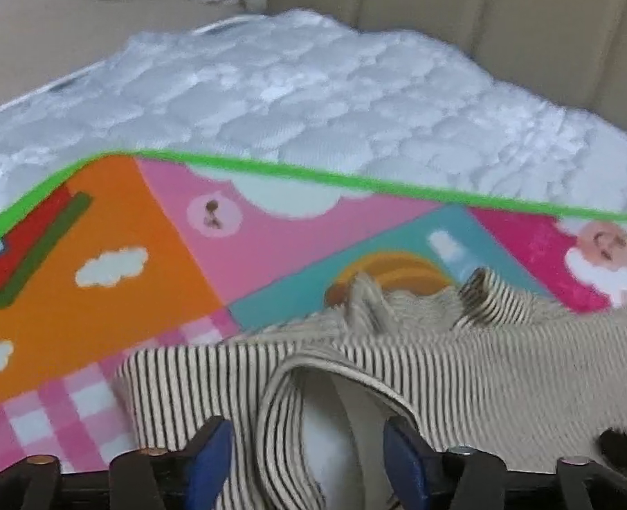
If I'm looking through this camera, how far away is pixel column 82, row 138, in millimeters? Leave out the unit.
394

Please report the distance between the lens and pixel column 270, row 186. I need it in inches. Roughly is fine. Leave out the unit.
12

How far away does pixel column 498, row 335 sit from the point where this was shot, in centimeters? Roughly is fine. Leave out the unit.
22

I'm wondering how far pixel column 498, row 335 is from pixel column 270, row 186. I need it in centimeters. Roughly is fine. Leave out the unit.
15

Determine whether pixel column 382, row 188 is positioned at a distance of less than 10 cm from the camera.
No.

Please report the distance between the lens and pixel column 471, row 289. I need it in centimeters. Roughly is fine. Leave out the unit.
26

